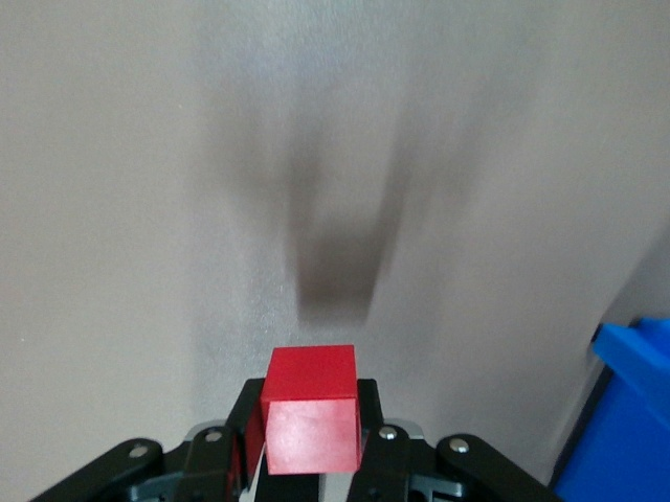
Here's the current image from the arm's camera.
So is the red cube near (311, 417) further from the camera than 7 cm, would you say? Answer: Yep
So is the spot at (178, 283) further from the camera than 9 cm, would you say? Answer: Yep
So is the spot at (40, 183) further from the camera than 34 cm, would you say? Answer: Nope
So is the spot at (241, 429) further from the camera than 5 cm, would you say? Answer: Yep
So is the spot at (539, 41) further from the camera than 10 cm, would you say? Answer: Yep
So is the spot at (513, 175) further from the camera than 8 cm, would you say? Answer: Yep
